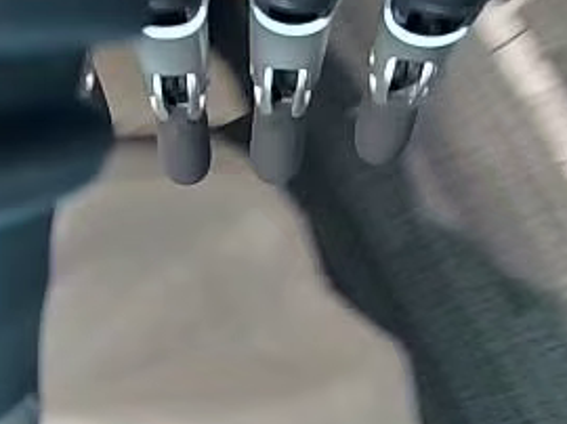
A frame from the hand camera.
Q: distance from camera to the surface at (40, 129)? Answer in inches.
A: Approximately 2.2 in
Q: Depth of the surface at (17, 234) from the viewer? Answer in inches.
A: Approximately 2.3 in
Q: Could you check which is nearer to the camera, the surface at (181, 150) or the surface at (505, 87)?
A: The surface at (181, 150)
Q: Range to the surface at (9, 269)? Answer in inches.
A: Approximately 2.3 in
